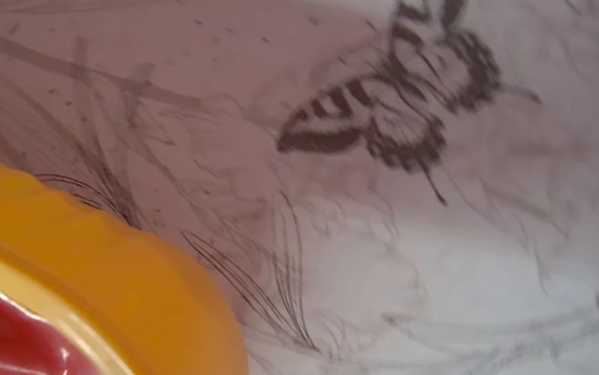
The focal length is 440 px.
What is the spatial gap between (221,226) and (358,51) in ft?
0.265

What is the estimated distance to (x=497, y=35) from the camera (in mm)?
184

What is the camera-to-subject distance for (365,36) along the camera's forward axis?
18.1 cm

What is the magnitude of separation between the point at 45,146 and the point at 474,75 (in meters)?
0.170

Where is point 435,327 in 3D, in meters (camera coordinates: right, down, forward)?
(0.051, 0.052, 0.188)

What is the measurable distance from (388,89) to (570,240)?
8.4 cm

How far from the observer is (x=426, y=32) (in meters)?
0.182

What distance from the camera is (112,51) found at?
174 mm

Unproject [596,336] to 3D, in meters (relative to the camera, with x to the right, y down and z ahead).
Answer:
(0.107, 0.053, 0.191)

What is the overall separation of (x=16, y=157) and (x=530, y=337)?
21.9 centimetres

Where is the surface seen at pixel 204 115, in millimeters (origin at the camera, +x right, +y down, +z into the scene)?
(-39, -27, 178)

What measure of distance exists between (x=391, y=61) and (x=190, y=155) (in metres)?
0.083

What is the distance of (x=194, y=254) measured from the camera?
0.180 metres

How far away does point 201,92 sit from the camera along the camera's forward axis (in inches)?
6.97

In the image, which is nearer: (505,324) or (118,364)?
(118,364)

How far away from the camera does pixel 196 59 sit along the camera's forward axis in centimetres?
17.7

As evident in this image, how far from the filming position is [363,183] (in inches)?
7.21

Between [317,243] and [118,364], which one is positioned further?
[317,243]

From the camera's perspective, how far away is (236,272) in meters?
0.181

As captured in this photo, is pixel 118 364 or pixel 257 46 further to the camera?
pixel 257 46

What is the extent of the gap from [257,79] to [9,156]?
11.1 centimetres
